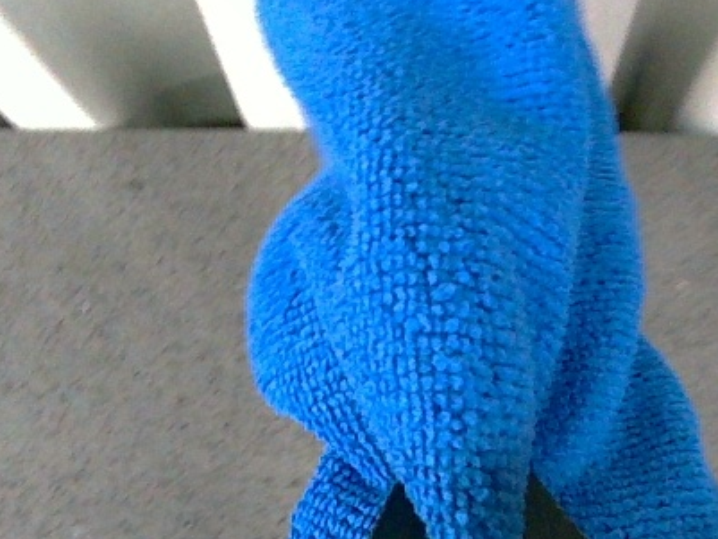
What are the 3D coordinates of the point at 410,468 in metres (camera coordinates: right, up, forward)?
(0.005, -0.021, 0.074)

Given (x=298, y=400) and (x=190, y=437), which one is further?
(x=190, y=437)

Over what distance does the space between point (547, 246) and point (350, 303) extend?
0.026m

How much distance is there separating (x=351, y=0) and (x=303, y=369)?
0.229 ft

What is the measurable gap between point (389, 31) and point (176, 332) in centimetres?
31.2

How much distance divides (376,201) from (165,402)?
1.067ft

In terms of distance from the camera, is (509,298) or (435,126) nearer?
(509,298)

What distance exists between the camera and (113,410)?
1.274 feet

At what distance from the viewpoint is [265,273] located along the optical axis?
11.9cm

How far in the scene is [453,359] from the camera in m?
0.075

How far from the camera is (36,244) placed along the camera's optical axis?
0.440 metres

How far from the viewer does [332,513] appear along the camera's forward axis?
9.2 cm

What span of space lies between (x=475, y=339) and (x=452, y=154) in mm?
29

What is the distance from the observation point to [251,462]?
0.368 meters

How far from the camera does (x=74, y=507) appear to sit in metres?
0.368

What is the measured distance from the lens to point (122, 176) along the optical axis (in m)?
0.456

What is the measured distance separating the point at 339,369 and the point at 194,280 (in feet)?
1.115

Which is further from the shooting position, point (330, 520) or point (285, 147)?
point (285, 147)

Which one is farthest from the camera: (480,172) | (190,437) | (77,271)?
(77,271)

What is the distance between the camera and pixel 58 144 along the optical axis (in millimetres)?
471

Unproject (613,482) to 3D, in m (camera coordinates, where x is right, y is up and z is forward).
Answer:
(0.040, -0.033, 0.108)

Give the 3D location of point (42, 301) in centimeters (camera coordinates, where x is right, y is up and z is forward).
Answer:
(-18.4, -1.9, 42.2)

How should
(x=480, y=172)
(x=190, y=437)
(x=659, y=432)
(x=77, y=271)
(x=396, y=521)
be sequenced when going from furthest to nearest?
1. (x=77, y=271)
2. (x=190, y=437)
3. (x=659, y=432)
4. (x=480, y=172)
5. (x=396, y=521)
